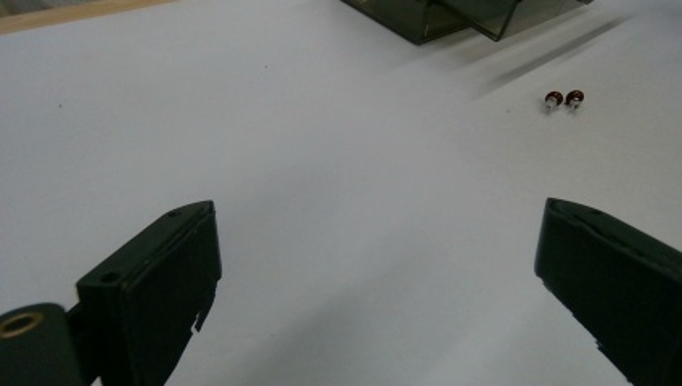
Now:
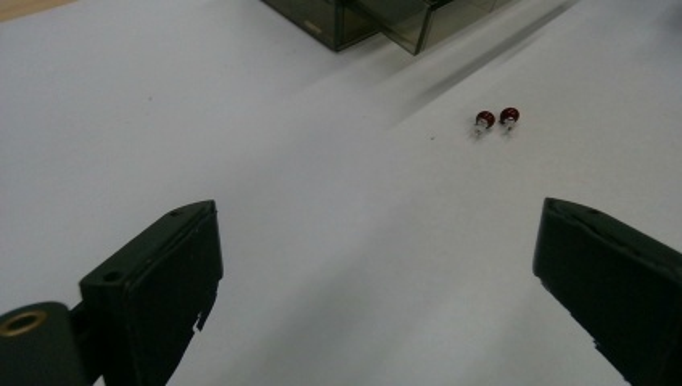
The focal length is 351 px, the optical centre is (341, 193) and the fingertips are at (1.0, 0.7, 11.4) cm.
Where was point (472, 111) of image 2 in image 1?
[541, 93]
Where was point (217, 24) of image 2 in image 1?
[311, 20]
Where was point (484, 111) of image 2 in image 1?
[554, 91]
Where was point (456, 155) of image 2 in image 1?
[529, 124]
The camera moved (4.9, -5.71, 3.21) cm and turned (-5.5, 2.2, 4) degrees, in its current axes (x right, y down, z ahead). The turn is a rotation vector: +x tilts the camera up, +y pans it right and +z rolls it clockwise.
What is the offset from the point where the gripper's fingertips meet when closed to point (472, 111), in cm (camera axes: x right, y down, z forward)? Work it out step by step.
In image 1: (541, 93)
Lens distortion: small
Without the rotation = (541, 93) rotated by (5.5, -2.2, -4) degrees = (521, 44)
Shift in y = 44 - 111 = -67 px
Pixels from centre = 44 - 193 = -149 px
Depth = (focal length * move down - pixels from centre * move ahead) / shift = (351 * (-5.71) - (-149) * 3.21) / (-67) = (-2004.21 - (-478.29)) / (-67) = -1525.92 / (-67) = 22.8 cm
Right of the camera = (x - centre x) * depth / focal length = (472 - 341) * 22.8 / 351 = 8.5 cm
Down from the camera = (y - centre y) * depth / focal length = (111 - 193) * 22.8 / 351 = -5.3 cm
From the fingertips = (right, down, depth) - fingertips = (8.5, -5.3, 22.8) - (1.0, 0.7, 11.4) = (7.5, -6.0, 11.4) cm
If I closed now, would that point be between the fingertips? no
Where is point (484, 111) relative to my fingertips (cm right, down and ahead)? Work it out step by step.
In image 1: (554, 91)
Lens distortion: small
Without the rotation = (554, 91) rotated by (5.5, -2.2, -4) degrees = (534, 41)
Shift in y = 41 - 111 = -70 px
Pixels from centre = 41 - 193 = -152 px
Depth = (focal length * move down - pixels from centre * move ahead) / shift = (351 * (-5.71) - (-152) * 3.21) / (-70) = (-2004.21 - (-487.92)) / (-70) = -1516.29 / (-70) = 21.7 cm
Right of the camera = (x - centre x) * depth / focal length = (484 - 341) * 21.7 / 351 = 8.8 cm
Down from the camera = (y - centre y) * depth / focal length = (111 - 193) * 21.7 / 351 = -5.1 cm
From the fingertips = (right, down, depth) - fingertips = (8.8, -5.1, 21.7) - (1.0, 0.7, 11.4) = (7.8, -5.8, 10.3) cm
If I closed now, would that point be between the fingertips? no
